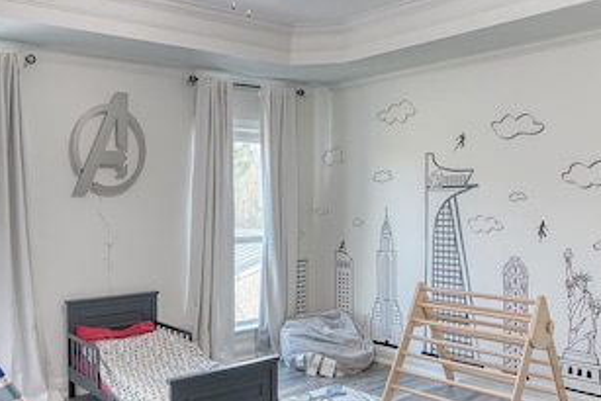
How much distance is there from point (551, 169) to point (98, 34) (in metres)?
3.21

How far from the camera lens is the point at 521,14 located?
12.5ft

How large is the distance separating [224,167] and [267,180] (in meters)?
0.52

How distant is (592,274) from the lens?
4330 millimetres

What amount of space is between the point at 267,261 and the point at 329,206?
0.89 m

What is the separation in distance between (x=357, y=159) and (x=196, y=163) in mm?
1575

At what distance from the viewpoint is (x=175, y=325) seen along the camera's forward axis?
4.67 meters

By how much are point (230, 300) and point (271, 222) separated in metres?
0.80

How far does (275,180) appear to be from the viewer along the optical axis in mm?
5288

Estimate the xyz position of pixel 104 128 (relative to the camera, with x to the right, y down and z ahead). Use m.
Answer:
(-1.46, -0.54, 4.15)

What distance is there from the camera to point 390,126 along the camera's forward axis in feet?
17.4

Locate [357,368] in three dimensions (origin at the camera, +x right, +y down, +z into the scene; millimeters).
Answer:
(424, 1379, 4937)

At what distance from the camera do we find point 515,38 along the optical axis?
428 centimetres

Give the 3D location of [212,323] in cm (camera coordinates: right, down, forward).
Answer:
(-75, 104, 482)

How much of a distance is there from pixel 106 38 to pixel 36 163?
3.31ft

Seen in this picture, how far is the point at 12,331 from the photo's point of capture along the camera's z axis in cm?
355

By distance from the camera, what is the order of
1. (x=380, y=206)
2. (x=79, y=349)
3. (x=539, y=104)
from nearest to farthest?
(x=79, y=349)
(x=539, y=104)
(x=380, y=206)

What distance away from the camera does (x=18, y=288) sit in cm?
359

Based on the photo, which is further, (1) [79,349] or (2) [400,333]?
(2) [400,333]

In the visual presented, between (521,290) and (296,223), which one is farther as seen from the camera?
(296,223)

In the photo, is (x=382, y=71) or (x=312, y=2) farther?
(x=382, y=71)

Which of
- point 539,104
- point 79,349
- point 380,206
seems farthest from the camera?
point 380,206

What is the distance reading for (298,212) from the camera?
559cm
